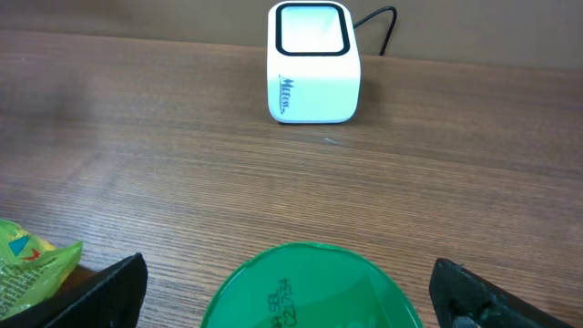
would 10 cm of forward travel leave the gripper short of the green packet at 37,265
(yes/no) no
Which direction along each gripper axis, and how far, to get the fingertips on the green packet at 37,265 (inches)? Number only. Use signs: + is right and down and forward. -5.6, 2.0, 2.1
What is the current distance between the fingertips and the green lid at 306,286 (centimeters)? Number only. 0.8
